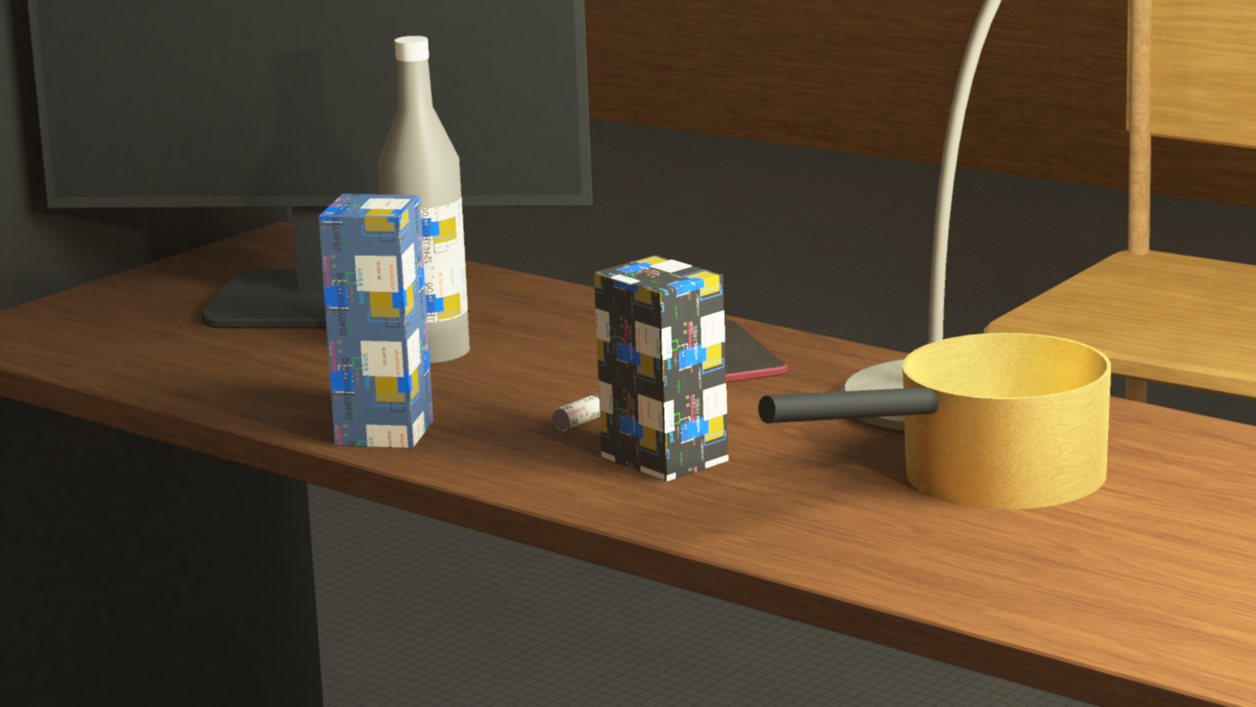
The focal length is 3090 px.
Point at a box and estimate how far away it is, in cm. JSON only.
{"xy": [661, 367], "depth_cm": 254.8}
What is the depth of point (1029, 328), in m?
3.812
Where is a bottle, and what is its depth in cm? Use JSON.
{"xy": [437, 182], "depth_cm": 285.3}
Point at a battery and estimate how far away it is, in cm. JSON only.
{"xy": [577, 413], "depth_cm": 270.5}
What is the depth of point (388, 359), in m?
2.657
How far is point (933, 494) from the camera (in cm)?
252.1
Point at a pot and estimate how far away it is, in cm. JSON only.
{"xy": [987, 431], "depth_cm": 247.2}
